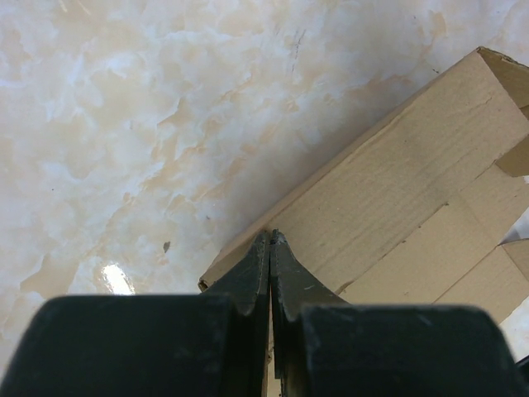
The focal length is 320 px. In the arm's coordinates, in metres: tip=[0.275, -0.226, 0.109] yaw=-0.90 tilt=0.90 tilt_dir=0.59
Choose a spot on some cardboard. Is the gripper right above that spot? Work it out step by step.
Cardboard: at (402, 221)
Going straight down, the gripper lands at: (258, 228)
Offset right in the picture: about 0.063 m
Offset up in the picture: about 0.009 m
Picture right, in the arm's axes = (cos(yaw), sin(yaw)) = (cos(-0.90), sin(-0.90)) = (0.622, -0.783)
Picture up, in the arm's axes = (-sin(yaw), cos(yaw)) = (0.783, 0.622)
Move = offset right * picture right + offset up * picture up = 0.063 * (0.622, -0.783) + 0.009 * (0.783, 0.622) = (0.046, -0.044) m
New position = tip + move = (0.275, -0.226) + (0.046, -0.044) = (0.321, -0.270) m
Length of the move = sqrt(0.046^2 + (-0.044)^2) = 0.064 m
Lined up (within 0.02 m)? 0.064 >= 0.02, so no
